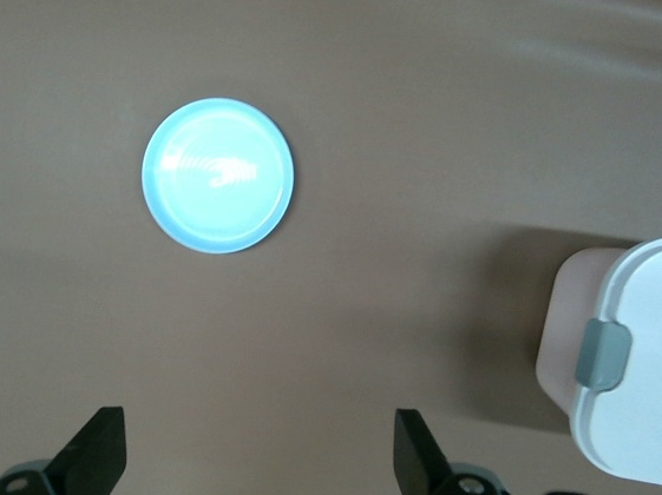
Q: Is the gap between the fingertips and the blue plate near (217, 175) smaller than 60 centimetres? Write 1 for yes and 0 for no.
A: 1
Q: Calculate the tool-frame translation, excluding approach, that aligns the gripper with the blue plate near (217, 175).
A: left by 7.7 centimetres / up by 13.4 centimetres
